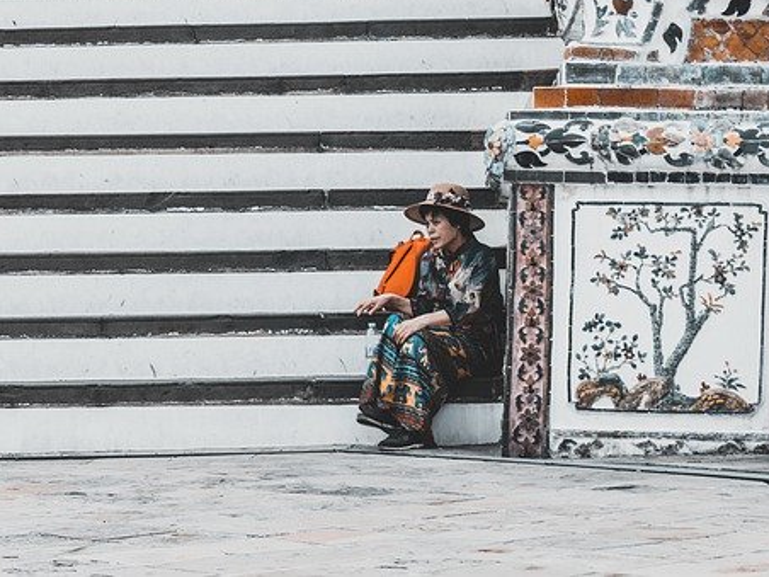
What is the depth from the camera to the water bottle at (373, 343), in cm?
1355.3
